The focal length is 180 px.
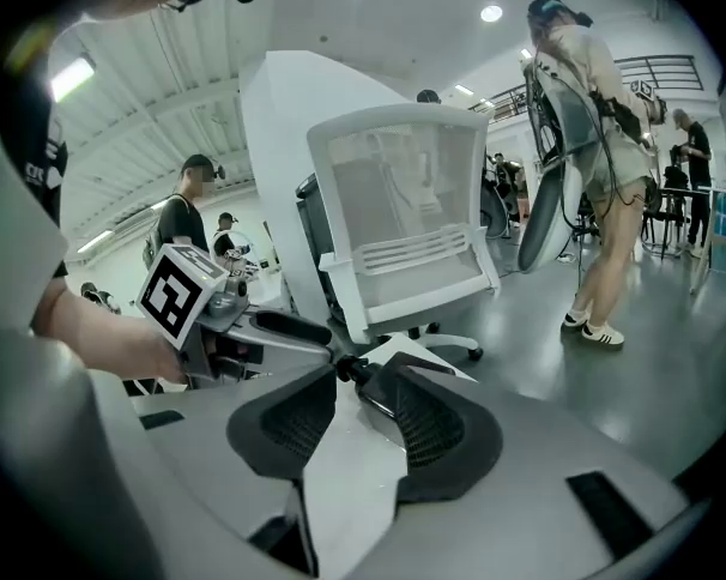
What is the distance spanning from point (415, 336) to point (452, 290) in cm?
38.0

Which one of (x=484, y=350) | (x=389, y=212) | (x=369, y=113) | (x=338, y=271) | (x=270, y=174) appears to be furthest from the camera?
(x=270, y=174)

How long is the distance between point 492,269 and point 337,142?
0.550m

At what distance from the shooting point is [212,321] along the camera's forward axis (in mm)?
130

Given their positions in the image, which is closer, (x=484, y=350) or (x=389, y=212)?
(x=389, y=212)

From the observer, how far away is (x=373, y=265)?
0.481m

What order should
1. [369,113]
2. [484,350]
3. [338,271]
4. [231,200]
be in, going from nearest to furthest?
[369,113] → [338,271] → [484,350] → [231,200]

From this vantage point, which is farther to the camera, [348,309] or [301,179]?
[301,179]

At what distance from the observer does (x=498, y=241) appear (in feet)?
7.523

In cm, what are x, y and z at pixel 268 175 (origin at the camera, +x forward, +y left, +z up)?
(111.5, 70.1, 83.7)

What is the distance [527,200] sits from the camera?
316.7cm

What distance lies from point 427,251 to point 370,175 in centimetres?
24.5

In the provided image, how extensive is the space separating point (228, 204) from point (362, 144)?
4.714 meters

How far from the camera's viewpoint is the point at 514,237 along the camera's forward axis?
7.406 ft

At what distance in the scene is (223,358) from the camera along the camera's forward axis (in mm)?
145

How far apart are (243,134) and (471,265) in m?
3.624

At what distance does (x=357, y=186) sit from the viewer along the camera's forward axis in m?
0.371

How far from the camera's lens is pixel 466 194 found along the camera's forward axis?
1.405 feet

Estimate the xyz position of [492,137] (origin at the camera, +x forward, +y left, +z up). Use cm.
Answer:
(331.5, -353.0, 408.5)

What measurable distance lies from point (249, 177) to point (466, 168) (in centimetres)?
472.5

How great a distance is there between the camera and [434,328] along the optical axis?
3.257 ft

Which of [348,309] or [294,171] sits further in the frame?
[294,171]

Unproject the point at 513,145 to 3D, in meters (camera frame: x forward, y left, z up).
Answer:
(2.999, -3.845, 3.621)
